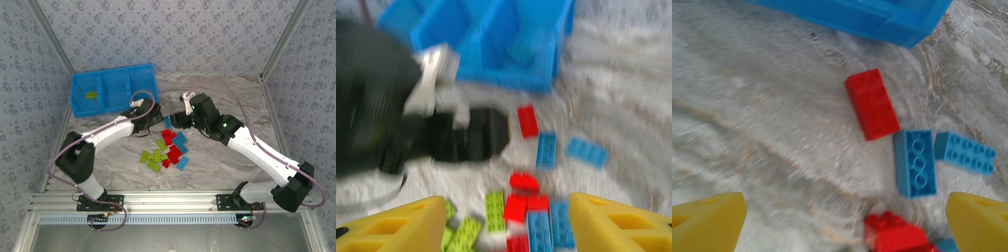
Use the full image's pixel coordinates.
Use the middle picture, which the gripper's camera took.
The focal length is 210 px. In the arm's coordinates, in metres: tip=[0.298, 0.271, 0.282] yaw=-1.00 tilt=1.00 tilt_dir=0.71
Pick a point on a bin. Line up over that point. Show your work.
Bin: pixel (493, 42)
Going straight down, the gripper lands at: (543, 233)
Error right in the picture ≈ -0.060 m
Error up in the picture ≈ 0.358 m
Picture right, in the arm's axes = (cos(yaw), sin(yaw)) = (cos(-1.00), sin(-1.00)) = (0.540, -0.841)
Picture up, in the arm's axes = (-sin(yaw), cos(yaw)) = (0.841, 0.540)
Move = error right * picture right + error up * picture up = -0.060 * (0.540, -0.841) + 0.358 * (0.841, 0.540) = (0.269, 0.244) m
New position = tip + move = (0.298, 0.271) + (0.269, 0.244) = (0.567, 0.515) m
Distance to move = sqrt(0.269^2 + 0.244^2) = 0.363 m
Lined up before the move (within 0.02 m)? 0.363 >= 0.02, so no
